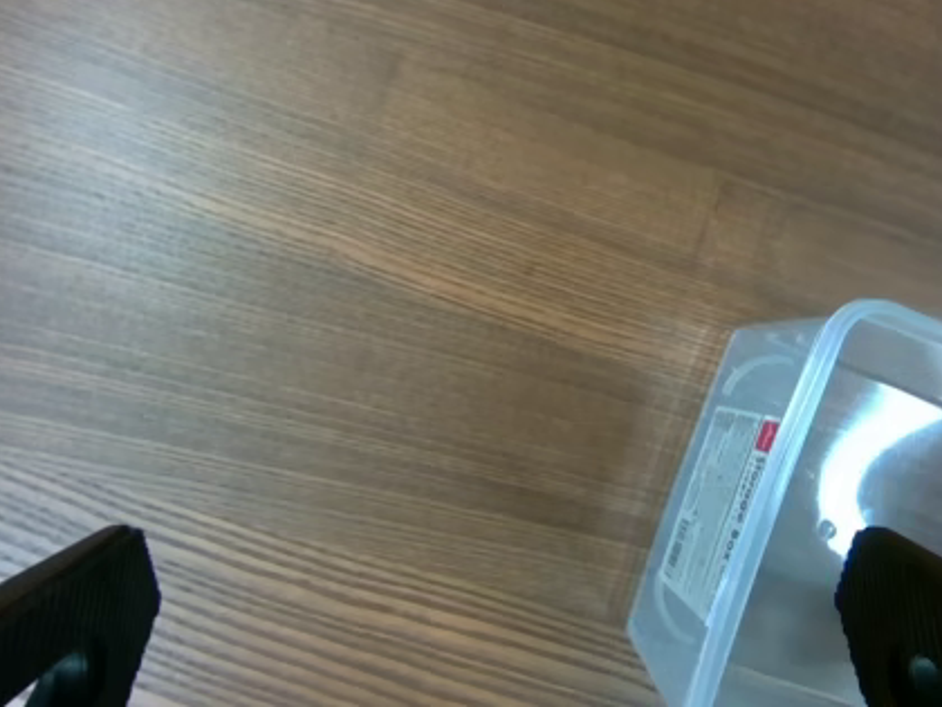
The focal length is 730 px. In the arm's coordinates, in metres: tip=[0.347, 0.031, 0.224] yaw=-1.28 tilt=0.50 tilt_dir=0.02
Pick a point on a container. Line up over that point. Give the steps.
Container: at (889, 425)
Spot straight below the gripper: (420, 395)
Gap right in the image ≈ 0.233 m
Gap up in the image ≈ -0.016 m
Image right, in the arm's axes = (cos(yaw), sin(yaw)) = (cos(-1.28), sin(-1.28)) = (0.287, -0.958)
Image up, in the arm's axes = (-sin(yaw), cos(yaw)) = (0.958, 0.287)
Move = gap right * image right + gap up * image up = 0.233 * (0.287, -0.958) + (-0.016) * (0.958, 0.287) = (0.052, -0.228) m
New position = tip + move = (0.347, 0.031) + (0.052, -0.228) = (0.399, -0.197) m
Distance to move = sqrt(0.052^2 + (-0.228)^2) = 0.234 m
Lined up to begin with (within 0.02 m)? 0.234 >= 0.02, so no
